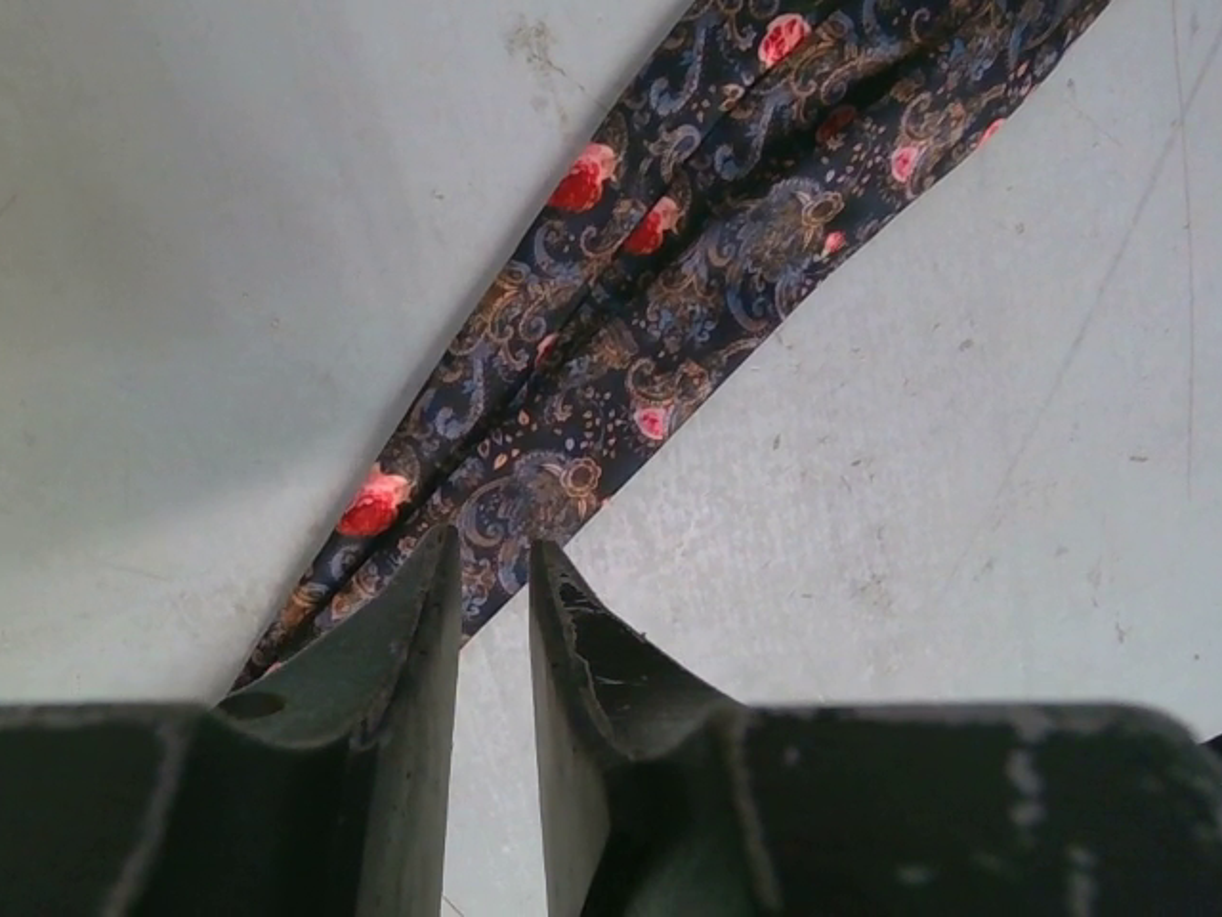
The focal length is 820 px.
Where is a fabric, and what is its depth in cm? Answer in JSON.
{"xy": [806, 106], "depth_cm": 18.9}
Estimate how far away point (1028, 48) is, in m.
0.20
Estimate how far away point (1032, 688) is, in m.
0.26
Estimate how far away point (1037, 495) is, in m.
0.24
